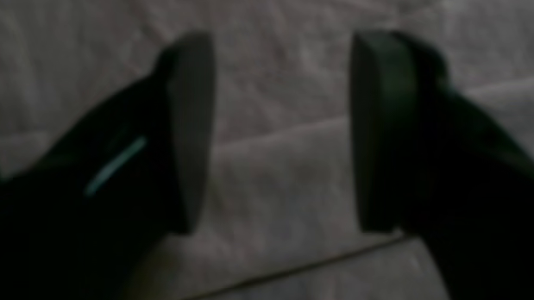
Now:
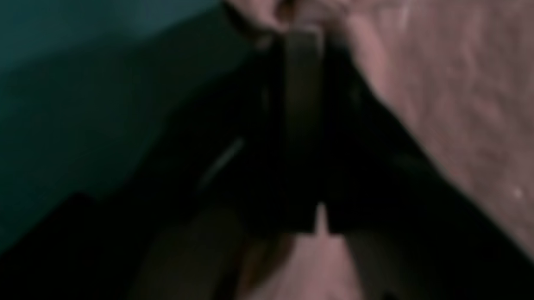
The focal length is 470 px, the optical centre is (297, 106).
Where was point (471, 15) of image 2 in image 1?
out of view
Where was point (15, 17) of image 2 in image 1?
out of view
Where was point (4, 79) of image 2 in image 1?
out of view
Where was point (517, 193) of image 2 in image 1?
out of view
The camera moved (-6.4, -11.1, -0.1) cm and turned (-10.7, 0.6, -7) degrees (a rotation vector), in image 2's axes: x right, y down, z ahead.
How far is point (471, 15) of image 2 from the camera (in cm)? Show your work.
Same point in image 1: out of view, so can't triangulate
Depth ≈ 15.5 cm
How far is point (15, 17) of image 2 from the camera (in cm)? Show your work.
Same point in image 1: out of view, so can't triangulate
Depth ≈ 14.6 cm
